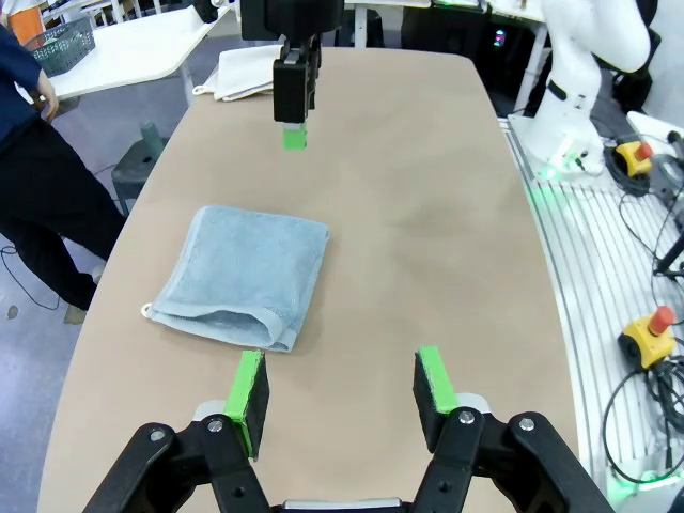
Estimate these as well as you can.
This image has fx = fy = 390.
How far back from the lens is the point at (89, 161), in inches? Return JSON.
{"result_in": 78.9}
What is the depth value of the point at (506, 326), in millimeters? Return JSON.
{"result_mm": 417}
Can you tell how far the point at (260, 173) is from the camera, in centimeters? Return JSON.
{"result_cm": 56.8}
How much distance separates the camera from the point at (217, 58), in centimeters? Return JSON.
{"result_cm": 271.7}
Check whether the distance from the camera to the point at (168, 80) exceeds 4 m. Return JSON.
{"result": false}
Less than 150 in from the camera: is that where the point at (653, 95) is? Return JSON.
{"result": true}
